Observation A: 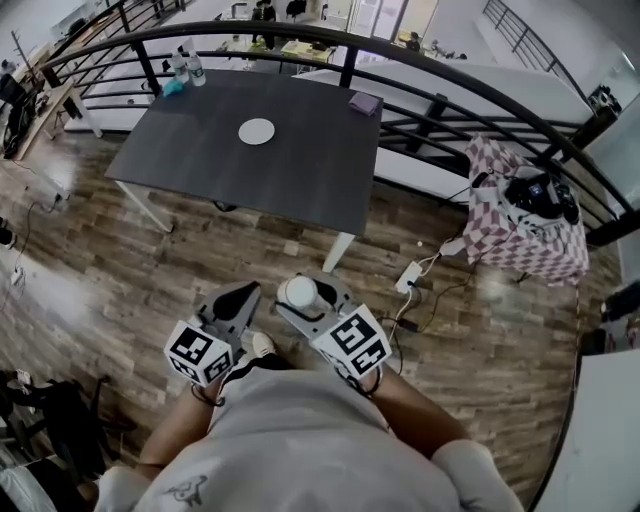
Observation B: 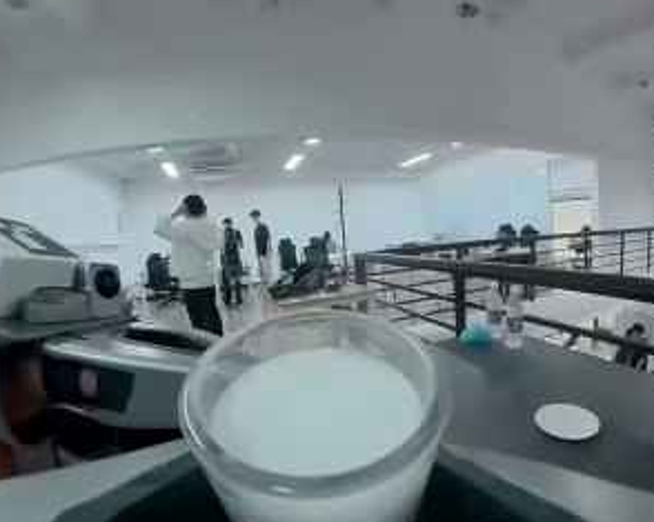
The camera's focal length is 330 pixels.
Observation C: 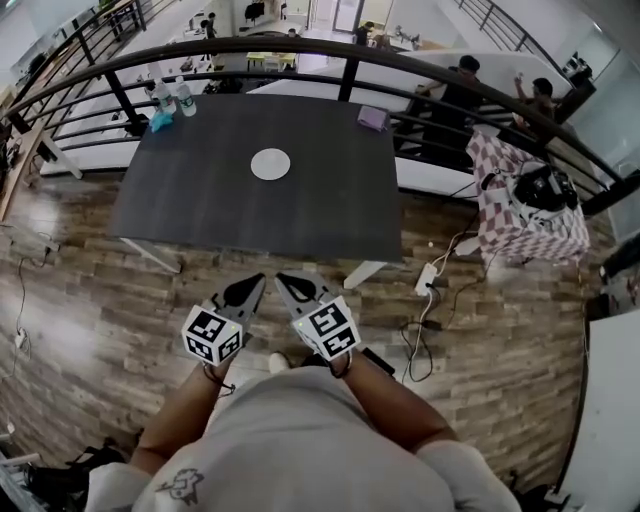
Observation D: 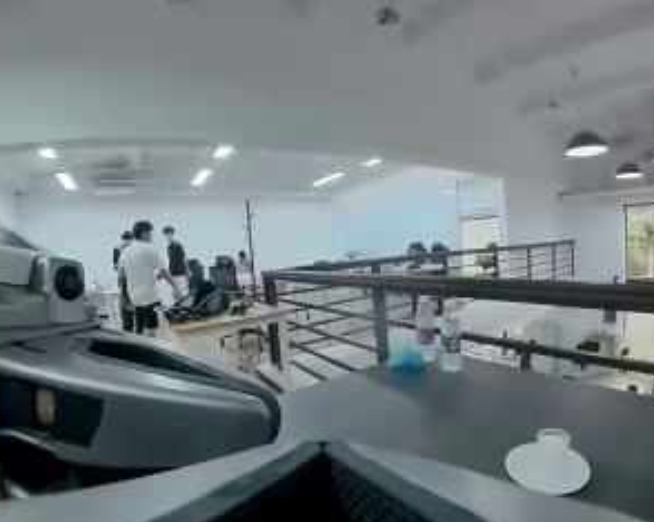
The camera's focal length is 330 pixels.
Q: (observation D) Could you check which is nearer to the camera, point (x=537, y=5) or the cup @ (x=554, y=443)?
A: cup @ (x=554, y=443)
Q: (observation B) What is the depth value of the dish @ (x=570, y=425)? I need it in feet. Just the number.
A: 2.1
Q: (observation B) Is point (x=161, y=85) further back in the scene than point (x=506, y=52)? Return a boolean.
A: false
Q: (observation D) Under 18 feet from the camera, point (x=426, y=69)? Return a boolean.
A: true
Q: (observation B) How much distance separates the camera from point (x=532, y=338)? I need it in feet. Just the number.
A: 4.0
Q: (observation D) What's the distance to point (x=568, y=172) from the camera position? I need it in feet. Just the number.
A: 20.7
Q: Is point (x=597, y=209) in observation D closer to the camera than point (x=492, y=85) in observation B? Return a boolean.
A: false
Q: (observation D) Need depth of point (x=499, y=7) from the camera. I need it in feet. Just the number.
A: 10.3
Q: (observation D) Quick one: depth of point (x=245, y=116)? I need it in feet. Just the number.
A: 9.6
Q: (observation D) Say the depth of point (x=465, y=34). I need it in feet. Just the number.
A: 12.1
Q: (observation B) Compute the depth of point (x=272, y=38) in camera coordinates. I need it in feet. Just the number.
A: 9.4
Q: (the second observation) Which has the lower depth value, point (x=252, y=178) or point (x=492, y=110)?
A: point (x=492, y=110)
